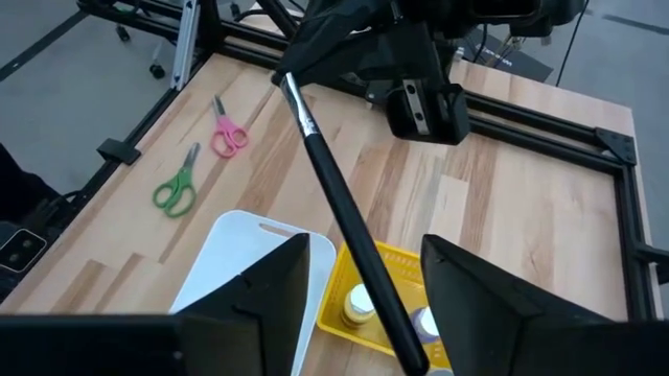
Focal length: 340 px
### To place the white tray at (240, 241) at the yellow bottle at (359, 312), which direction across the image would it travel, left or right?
right

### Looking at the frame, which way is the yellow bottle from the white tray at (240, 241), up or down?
down

